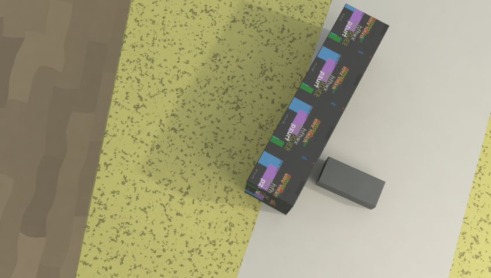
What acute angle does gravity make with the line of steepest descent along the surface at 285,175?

90°

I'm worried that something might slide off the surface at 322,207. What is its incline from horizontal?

0°

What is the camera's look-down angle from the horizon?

76°

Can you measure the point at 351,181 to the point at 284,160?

9.2cm

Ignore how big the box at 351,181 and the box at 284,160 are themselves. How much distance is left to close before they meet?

1.0cm

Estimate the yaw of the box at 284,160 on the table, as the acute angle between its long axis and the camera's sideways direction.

61°

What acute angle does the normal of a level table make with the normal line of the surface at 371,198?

0°

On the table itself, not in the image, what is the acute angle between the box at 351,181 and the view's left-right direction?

24°

